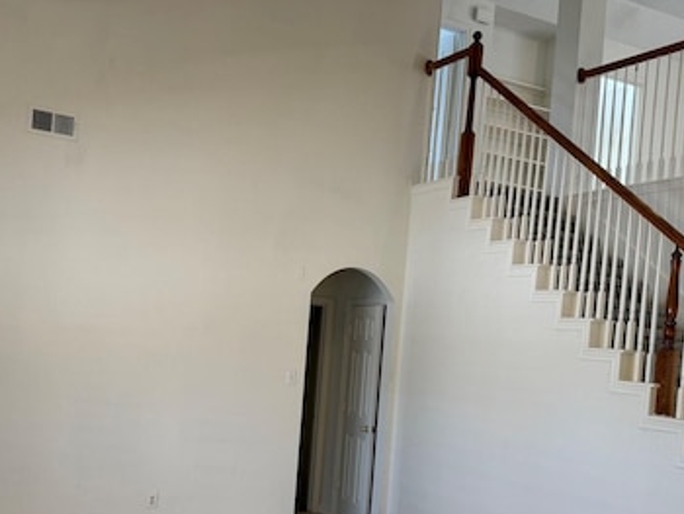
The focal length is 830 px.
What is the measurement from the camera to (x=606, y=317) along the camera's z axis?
595 centimetres

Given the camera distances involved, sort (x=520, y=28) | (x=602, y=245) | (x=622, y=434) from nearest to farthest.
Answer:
(x=622, y=434)
(x=602, y=245)
(x=520, y=28)

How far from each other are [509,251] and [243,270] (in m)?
2.07

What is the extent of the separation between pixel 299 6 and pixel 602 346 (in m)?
3.67

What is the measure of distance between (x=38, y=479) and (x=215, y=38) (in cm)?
365

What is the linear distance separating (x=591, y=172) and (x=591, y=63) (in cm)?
209

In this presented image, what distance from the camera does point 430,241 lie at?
7.30m

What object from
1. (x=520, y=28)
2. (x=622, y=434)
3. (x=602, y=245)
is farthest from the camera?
(x=520, y=28)

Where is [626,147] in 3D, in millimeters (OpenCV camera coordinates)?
(2510, -951, 7827)

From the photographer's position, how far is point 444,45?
1026 cm

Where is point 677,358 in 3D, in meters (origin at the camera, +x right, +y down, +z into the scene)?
(2.06, 0.64, 5.33)

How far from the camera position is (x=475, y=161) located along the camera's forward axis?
23.6 feet

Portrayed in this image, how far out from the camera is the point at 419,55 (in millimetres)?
7751

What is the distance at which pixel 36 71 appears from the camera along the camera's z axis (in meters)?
5.92

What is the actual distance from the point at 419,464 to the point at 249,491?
1468 mm

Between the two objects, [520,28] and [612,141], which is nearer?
[612,141]

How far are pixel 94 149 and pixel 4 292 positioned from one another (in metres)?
1.24

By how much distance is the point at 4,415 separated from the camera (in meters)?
5.60

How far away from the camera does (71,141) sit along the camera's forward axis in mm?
6006

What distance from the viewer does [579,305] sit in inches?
236

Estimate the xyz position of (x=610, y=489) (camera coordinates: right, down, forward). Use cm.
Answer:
(170, 149, 536)

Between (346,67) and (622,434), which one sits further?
(346,67)

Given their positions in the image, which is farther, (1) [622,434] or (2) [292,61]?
(2) [292,61]
